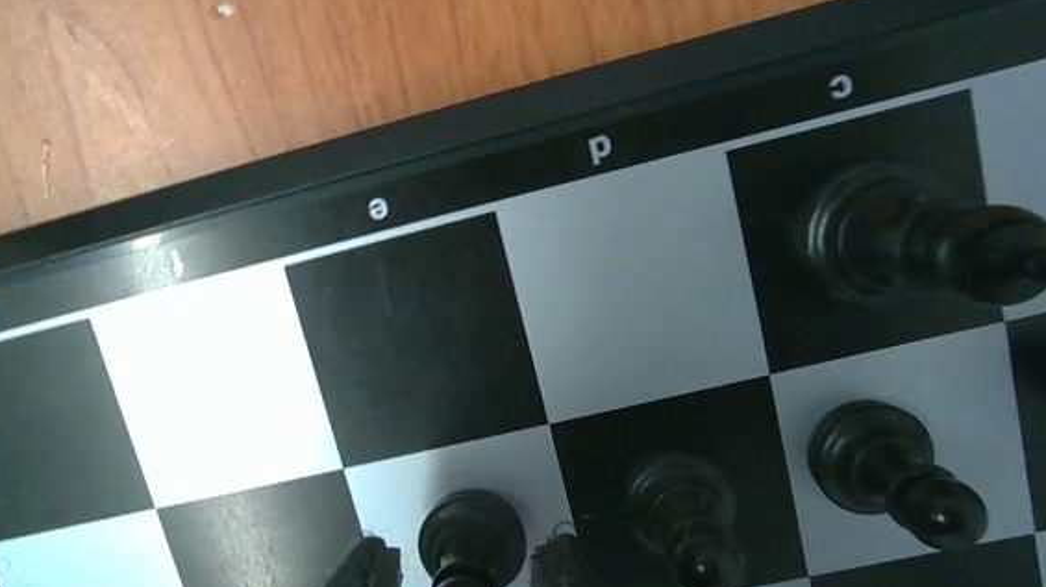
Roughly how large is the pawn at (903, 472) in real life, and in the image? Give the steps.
Actual size ≈ 2.2 cm
Endpoints: (815, 433), (986, 509)
Apparent size = √((986 − 815)² + (509 − 433)²) = 187 px
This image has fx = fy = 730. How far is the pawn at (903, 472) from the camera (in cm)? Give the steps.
Distance from the camera = focal length × actual size ÷ apparent size = 730 × 2.2 ÷ 187 = 8.6 cm
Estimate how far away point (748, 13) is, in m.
0.109
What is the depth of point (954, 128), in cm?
9.3
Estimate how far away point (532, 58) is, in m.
0.113
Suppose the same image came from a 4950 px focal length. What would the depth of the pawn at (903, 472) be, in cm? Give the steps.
Distance from the camera = focal length × actual size ÷ apparent size = 4950 × 2.2 ÷ 187 = 58.2 cm
